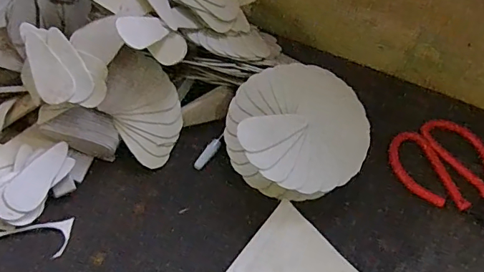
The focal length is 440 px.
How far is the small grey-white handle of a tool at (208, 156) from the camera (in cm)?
45.0
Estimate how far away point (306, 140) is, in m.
0.395
